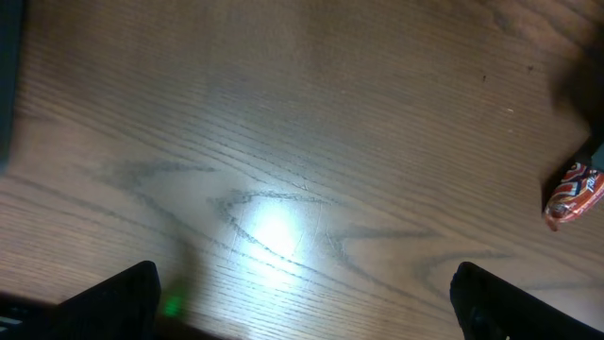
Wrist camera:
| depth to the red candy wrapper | 265mm |
